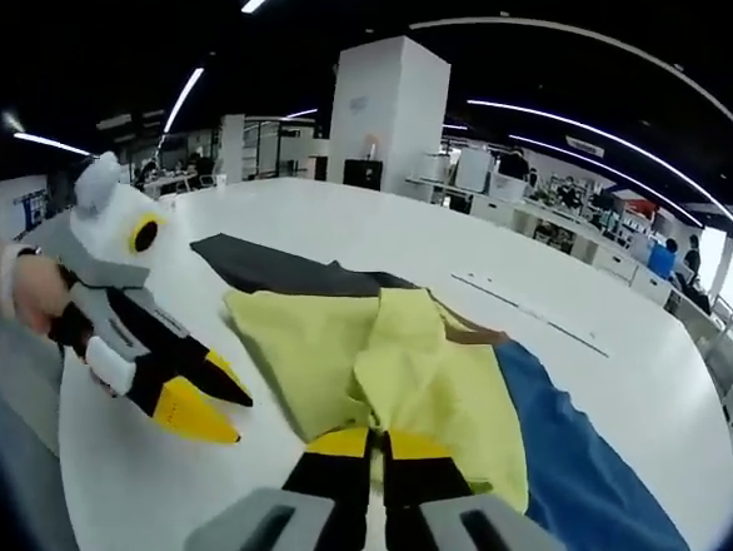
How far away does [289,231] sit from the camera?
0.552 metres

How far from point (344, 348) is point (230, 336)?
11.5 centimetres

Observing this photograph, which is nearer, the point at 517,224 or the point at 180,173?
the point at 517,224

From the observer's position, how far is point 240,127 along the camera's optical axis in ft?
15.505

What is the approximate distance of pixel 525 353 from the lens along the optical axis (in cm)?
23.3

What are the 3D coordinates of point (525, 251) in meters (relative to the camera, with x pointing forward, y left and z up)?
(0.642, -0.443, 0.079)

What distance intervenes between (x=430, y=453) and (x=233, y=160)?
6281 millimetres

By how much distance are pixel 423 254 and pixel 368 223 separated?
212 millimetres

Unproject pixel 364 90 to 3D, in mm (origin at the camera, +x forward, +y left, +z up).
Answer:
(2446, 37, 2092)

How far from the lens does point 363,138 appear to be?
263.7cm

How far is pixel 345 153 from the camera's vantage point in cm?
285.1

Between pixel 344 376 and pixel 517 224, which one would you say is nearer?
pixel 344 376

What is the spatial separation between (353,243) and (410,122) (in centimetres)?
261.7

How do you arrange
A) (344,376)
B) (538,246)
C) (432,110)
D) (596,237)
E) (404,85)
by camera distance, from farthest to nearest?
(432,110), (404,85), (596,237), (538,246), (344,376)

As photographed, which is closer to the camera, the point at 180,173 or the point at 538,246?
the point at 538,246

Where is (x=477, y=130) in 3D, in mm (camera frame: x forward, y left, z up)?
(5245, -2572, 3533)

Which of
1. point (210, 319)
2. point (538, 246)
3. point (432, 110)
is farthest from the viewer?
point (432, 110)

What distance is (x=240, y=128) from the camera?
474.3 centimetres

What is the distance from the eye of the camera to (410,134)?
2567 millimetres

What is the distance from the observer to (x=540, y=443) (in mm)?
138

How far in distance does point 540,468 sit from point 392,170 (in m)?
2.766

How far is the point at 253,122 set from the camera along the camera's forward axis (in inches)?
190.82

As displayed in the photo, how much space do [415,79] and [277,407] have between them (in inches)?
123.73
